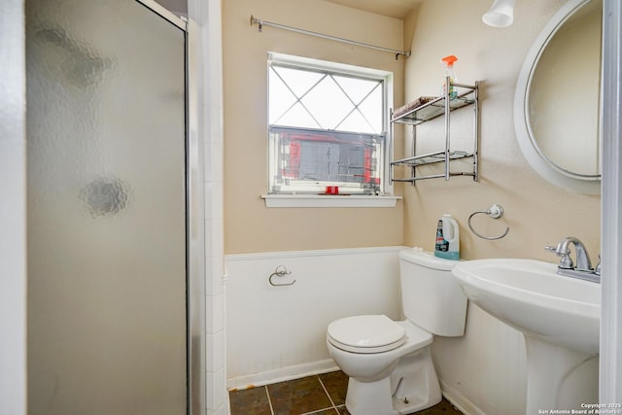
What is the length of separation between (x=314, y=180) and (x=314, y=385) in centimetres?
122

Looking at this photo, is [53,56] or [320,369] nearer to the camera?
[53,56]

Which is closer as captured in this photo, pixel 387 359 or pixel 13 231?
pixel 13 231

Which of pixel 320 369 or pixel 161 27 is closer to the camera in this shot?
pixel 161 27

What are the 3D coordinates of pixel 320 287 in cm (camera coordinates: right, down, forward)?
(6, 50, 171)

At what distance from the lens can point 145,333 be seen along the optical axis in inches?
30.5

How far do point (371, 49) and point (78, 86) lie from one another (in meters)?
1.70

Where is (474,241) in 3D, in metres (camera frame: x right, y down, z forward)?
(0.82, 0.17, 1.36)

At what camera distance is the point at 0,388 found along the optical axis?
0.32m

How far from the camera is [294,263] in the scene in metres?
1.66

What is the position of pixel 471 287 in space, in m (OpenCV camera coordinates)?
(0.51, 0.25, 0.87)

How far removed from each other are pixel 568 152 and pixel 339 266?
1215 mm

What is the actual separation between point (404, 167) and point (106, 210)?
166 cm

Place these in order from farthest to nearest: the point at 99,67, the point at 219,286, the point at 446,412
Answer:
the point at 446,412
the point at 219,286
the point at 99,67

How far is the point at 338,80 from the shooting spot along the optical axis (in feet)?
6.09

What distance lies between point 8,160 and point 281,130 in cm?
145

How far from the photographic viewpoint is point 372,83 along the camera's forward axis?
192 centimetres

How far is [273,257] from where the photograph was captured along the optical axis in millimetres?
1623

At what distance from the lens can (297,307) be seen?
166 cm

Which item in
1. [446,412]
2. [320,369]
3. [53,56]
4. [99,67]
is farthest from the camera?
[320,369]

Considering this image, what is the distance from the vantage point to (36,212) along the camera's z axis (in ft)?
1.70

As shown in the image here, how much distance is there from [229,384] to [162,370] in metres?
0.85

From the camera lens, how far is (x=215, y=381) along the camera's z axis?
3.51 ft
